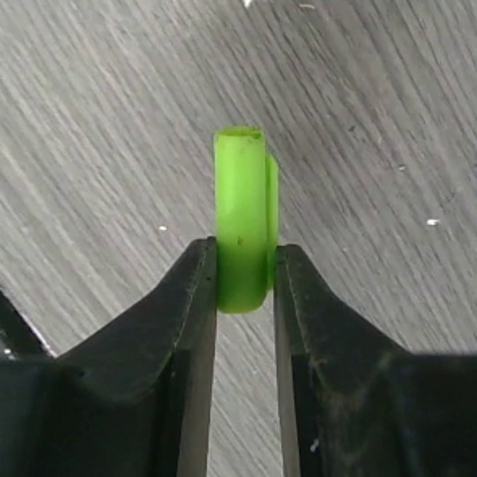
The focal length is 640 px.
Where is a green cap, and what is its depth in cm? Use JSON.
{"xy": [244, 207], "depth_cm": 13.6}
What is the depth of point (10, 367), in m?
0.034
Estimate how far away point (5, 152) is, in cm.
18.3
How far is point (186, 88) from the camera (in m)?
0.172
